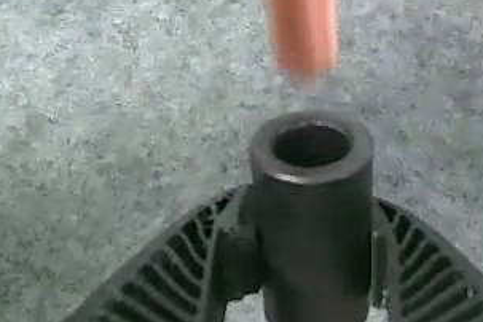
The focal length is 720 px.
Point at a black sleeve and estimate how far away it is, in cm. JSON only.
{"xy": [310, 225], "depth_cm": 11.5}
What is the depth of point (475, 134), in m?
0.251
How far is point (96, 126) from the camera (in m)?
0.257
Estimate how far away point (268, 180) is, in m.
0.113
